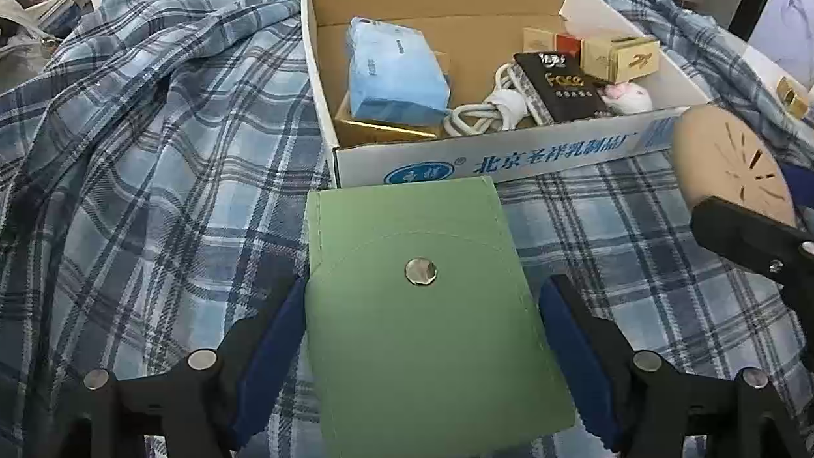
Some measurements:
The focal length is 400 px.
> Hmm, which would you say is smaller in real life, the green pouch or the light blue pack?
the light blue pack
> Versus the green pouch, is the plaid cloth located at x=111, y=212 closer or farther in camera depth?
farther
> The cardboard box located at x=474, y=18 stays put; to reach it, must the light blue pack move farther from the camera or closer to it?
farther
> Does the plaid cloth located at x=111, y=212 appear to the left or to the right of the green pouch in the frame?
left
